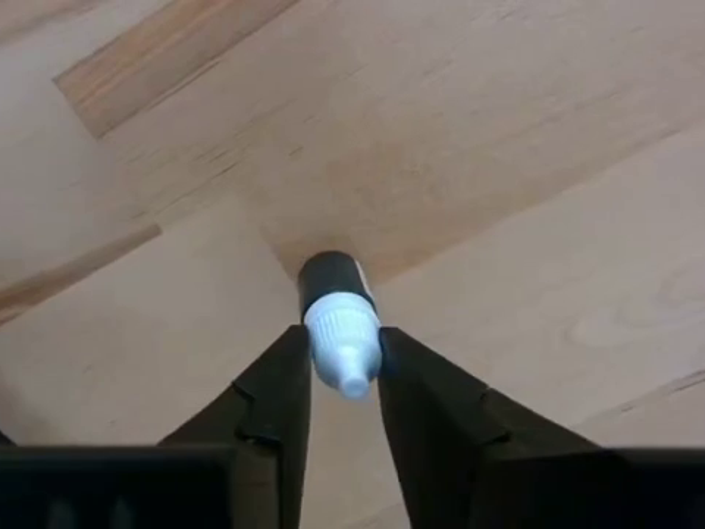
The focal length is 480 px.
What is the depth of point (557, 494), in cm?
4.4
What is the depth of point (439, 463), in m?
0.070
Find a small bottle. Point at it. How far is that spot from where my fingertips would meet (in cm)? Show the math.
Where the fingertips would meet: at (351, 352), depth ≈ 11.0 cm
Small bottle: at (338, 306), depth ≈ 10.3 cm
Forward = object depth − fingertip depth = 10.3 − 11.0 = -0.7 cm
Right of the fingertips ≈ -0.3 cm
Down from the fingertips ≈ -1.1 cm
Straight-line distance = √(forward² + right² + down²) = √((-0.7)² + (-0.3)² + (-1.1)²) = 1.3 cm
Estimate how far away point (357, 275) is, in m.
0.122
